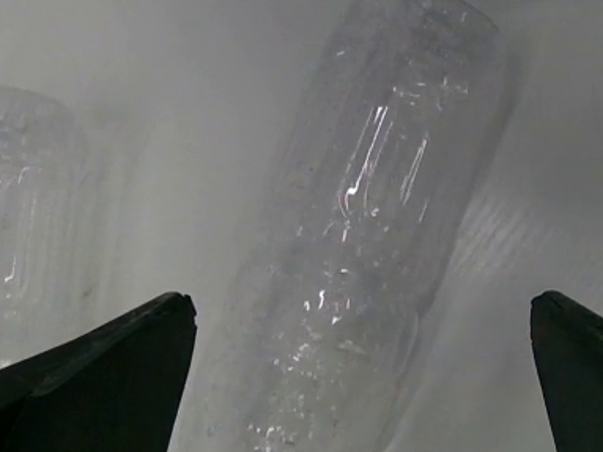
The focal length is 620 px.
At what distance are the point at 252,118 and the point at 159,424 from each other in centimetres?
14.7

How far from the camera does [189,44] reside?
10.44 inches

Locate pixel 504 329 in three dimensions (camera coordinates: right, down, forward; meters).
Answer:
(0.073, 0.037, 0.214)

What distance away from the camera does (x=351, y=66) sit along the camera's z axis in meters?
0.245

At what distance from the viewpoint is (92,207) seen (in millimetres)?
264

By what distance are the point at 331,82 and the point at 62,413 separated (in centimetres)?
17.9

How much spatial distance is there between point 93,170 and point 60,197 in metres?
0.017

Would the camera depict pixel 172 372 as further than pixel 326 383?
No

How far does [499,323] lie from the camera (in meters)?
0.215

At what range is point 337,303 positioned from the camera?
231 mm

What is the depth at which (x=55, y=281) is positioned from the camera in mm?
258

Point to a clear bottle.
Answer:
(364, 237)

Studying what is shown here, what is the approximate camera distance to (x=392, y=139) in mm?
236

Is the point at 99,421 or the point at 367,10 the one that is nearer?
the point at 99,421

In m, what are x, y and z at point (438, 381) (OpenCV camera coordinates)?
(0.049, 0.056, 0.217)

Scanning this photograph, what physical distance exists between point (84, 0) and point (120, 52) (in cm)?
3.2

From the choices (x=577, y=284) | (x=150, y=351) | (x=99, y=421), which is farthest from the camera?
(x=577, y=284)

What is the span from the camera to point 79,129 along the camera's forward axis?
0.888 feet
